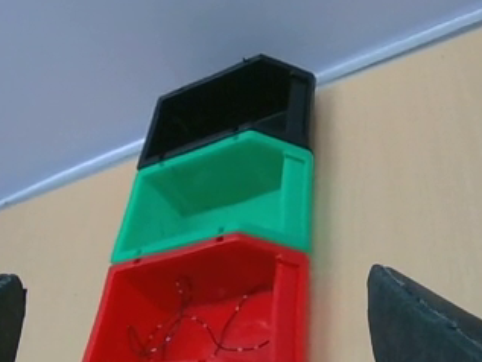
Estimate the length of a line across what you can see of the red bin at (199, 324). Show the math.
Physical span ≈ 18.0 cm
Edges: (95, 325), (306, 325)
Span in pixels = 306 - 95 = 211 px
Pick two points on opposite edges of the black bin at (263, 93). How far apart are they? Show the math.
Physical span ≈ 18.0 cm
Edges: (153, 117), (311, 98)
Span in pixels = √((311 - 153)² + (117 - 98)²) = 159 px
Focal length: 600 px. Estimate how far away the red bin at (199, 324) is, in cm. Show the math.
Depth = focal length × physical span / span in pixels = 600 × 18.0 / 211 = 51.2 cm
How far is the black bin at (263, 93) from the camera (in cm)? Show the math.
Depth = focal length × physical span / span in pixels = 600 × 18.0 / 159 = 67.9 cm
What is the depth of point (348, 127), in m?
0.617
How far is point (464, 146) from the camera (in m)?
0.520
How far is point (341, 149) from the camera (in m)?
0.603
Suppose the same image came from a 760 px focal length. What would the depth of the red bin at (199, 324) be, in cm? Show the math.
Depth = focal length × physical span / span in pixels = 760 × 18.0 / 211 = 64.8 cm
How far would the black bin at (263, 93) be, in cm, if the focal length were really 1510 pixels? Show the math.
Depth = focal length × physical span / span in pixels = 1510 × 18.0 / 159 = 170.9 cm
